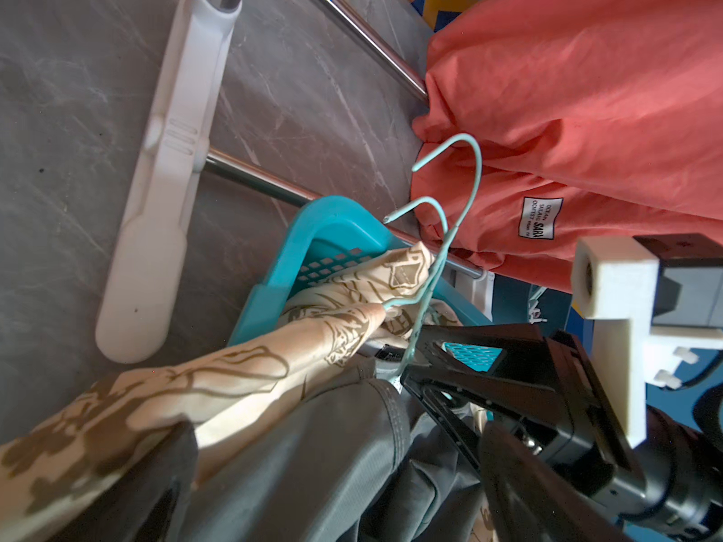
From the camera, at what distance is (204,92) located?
172mm

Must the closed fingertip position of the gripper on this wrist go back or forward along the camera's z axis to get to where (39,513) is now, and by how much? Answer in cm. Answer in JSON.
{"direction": "back", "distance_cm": 3.3}

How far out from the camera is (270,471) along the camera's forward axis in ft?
0.386

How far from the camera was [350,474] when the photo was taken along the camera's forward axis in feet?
0.423

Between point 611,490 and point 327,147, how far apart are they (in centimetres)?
28.7

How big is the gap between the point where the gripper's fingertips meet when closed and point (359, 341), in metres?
0.061

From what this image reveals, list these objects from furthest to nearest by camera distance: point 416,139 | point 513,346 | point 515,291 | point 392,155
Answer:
point 515,291 > point 416,139 > point 392,155 > point 513,346

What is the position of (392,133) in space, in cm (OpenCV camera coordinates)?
(3.5, -14.9, 35.3)

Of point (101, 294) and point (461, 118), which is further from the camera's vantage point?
point (461, 118)

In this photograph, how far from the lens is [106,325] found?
0.143m

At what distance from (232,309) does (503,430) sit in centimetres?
19.4

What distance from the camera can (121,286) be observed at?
0.146 metres

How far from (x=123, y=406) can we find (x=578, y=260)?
0.198 metres

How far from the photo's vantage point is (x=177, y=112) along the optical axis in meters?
0.162

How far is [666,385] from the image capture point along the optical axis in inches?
6.21

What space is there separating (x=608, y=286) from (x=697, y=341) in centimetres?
3.6

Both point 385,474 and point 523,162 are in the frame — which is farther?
point 523,162

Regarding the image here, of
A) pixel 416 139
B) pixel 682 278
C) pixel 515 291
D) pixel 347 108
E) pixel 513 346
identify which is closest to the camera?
pixel 682 278

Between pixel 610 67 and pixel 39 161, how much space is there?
38.0cm

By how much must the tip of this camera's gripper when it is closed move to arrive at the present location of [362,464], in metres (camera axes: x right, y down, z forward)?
(0.006, 0.030, 0.038)

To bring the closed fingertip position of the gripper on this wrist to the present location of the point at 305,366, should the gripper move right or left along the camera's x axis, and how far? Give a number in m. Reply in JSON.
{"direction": "left", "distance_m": 0.018}

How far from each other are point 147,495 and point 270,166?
8.82 inches

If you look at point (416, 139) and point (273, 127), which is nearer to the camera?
point (273, 127)

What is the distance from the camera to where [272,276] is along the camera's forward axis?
144 mm

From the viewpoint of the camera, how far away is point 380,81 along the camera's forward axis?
34.0 cm

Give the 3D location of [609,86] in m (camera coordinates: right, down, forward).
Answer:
(0.188, -0.131, 0.242)

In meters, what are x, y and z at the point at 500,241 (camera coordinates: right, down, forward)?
(0.165, -0.033, 0.374)
